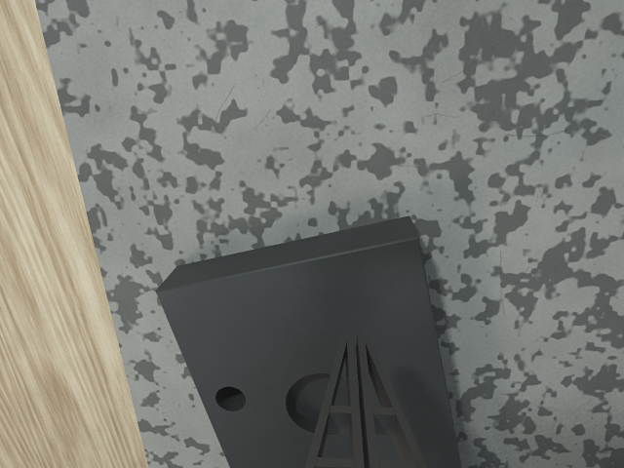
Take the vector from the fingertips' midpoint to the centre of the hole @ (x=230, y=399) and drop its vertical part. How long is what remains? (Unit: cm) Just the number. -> 6
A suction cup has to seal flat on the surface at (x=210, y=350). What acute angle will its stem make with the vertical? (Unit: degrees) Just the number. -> 0
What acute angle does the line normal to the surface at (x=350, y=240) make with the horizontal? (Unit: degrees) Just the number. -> 0
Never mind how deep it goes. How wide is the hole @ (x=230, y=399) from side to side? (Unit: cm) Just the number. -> 1
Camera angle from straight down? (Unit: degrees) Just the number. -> 21
